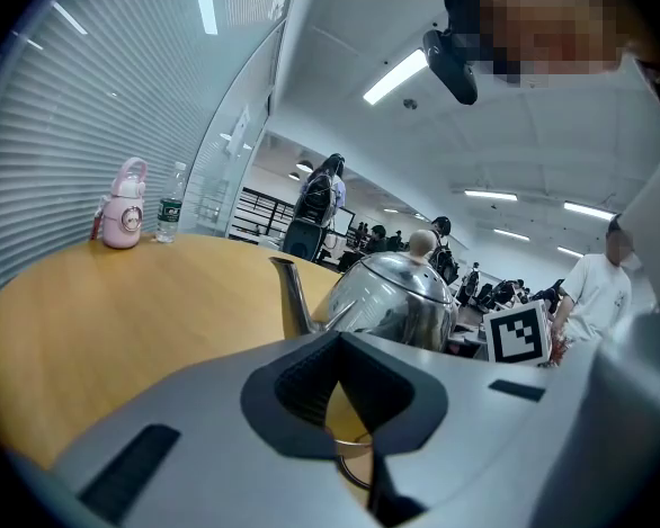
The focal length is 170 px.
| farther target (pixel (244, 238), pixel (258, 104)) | Pixel (244, 238) |
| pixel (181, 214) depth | 0.93 m |
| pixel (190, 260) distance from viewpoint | 0.39 m |
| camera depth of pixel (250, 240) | 3.21 m |
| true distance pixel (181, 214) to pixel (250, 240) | 2.35 m |
